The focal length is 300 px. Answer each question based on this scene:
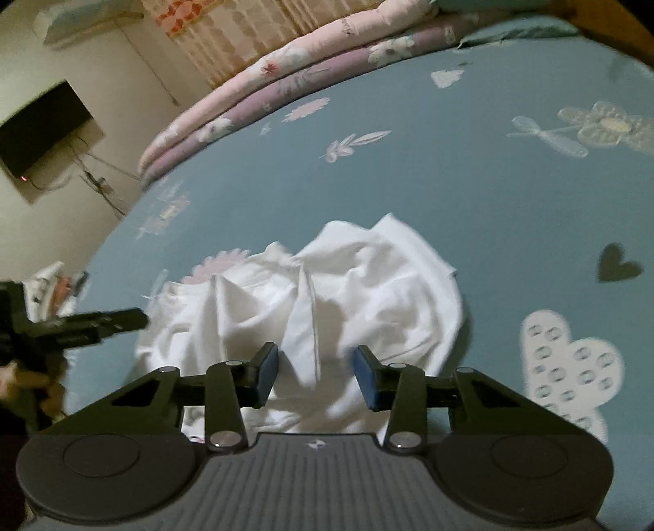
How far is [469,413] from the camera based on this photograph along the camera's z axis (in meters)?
0.062

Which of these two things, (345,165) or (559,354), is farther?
(345,165)

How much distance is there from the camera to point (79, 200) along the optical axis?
1457mm

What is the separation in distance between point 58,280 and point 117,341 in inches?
27.24

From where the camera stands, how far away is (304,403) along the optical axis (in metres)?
0.140

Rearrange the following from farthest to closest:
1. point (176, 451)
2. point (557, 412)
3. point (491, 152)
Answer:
point (491, 152)
point (557, 412)
point (176, 451)

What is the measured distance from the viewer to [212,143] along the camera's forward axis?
1138 mm

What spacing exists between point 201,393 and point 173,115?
284.4 cm

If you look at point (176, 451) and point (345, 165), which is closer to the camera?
point (176, 451)

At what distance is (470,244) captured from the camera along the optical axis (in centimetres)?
22.5

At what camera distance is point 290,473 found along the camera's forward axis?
0.047 meters

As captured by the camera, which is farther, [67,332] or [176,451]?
[67,332]

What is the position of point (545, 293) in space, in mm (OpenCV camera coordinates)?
(155, 9, 165)

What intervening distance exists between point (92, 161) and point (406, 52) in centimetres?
199.3

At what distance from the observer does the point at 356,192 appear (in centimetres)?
35.0

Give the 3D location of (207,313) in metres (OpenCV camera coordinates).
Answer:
(-0.058, 0.017, 0.152)

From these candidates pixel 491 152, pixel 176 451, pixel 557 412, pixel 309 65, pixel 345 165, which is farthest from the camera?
pixel 309 65

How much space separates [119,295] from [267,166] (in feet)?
1.382

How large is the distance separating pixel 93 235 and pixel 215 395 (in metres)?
2.055

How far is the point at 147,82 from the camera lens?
6.250ft

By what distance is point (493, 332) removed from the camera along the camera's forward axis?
6.76 inches

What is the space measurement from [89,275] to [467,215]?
1185 millimetres

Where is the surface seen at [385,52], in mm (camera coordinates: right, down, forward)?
(209, -715, 735)
